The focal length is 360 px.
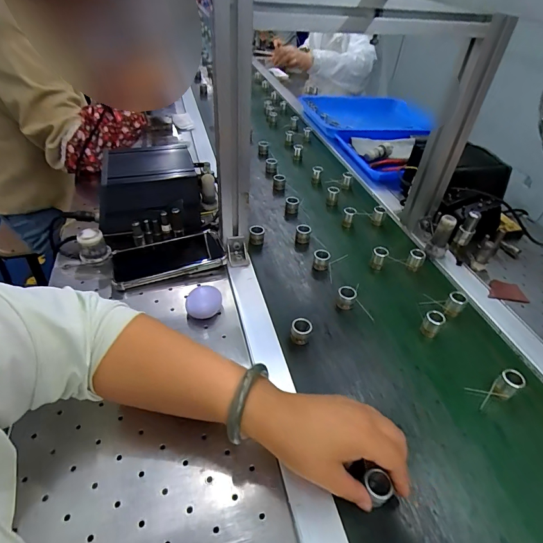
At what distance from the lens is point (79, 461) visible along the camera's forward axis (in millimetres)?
337

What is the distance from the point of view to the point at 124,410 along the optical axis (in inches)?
14.64

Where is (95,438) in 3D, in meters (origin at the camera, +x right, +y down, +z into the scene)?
(-0.172, 0.164, 0.353)

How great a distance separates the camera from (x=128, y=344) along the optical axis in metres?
0.328

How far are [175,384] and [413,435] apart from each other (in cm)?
24.9

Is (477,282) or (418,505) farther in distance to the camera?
(477,282)

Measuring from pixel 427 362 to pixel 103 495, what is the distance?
1.233 ft

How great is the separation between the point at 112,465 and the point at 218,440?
9.9 cm

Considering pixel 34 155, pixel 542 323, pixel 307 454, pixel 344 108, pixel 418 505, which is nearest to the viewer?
pixel 307 454

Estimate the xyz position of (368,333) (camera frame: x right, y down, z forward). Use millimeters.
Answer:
(128, 82, 477)

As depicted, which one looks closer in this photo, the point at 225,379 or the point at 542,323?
the point at 225,379

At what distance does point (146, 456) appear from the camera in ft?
1.126

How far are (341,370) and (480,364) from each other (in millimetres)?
172

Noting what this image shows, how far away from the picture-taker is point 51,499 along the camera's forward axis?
31.2 cm

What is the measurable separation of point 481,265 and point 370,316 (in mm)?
225

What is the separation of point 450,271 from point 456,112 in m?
0.240

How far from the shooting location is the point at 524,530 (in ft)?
1.051

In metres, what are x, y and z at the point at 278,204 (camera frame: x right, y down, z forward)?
(0.013, -0.131, 0.704)

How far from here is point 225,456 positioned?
345 mm

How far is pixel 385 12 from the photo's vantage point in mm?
396

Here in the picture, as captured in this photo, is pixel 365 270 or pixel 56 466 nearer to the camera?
pixel 56 466

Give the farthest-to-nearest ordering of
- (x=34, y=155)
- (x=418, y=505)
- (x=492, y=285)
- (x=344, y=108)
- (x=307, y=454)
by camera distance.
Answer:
1. (x=344, y=108)
2. (x=34, y=155)
3. (x=492, y=285)
4. (x=418, y=505)
5. (x=307, y=454)

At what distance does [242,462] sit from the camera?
34.3cm
